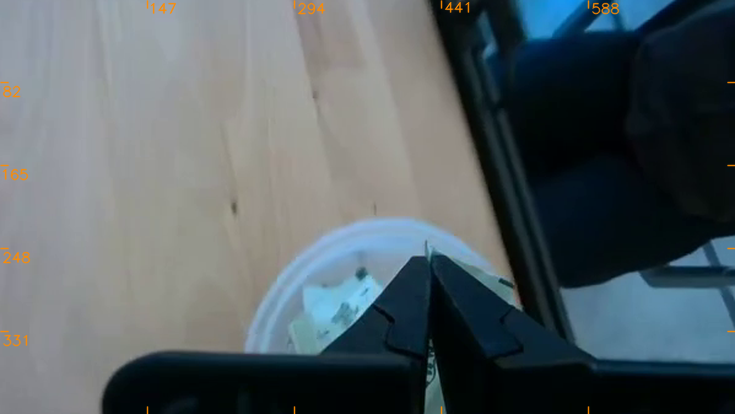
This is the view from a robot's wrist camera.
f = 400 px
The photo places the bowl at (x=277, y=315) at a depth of 0.179 m.
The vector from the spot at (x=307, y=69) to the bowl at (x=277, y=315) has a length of 0.132 m.
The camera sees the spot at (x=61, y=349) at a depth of 0.152 m.
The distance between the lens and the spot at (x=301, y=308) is 0.183 m.
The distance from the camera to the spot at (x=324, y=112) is 0.218 m.
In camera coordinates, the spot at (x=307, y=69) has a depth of 0.221 m.
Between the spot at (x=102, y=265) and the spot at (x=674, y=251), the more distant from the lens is the spot at (x=674, y=251).
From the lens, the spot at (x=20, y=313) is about 0.151 m away.
